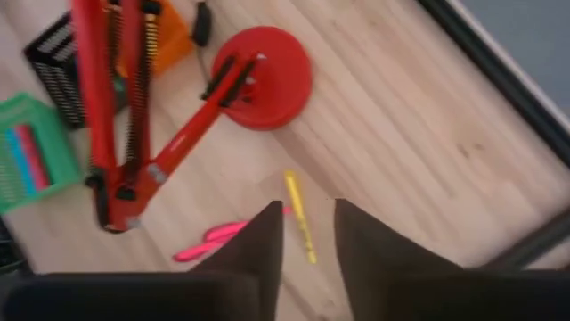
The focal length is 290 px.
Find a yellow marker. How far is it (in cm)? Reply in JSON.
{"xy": [289, 175], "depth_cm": 41.4}
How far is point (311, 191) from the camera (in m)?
0.41
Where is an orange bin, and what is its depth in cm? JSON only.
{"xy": [175, 44], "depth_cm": 40.1}
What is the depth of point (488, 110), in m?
0.38
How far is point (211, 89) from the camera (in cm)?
30.0
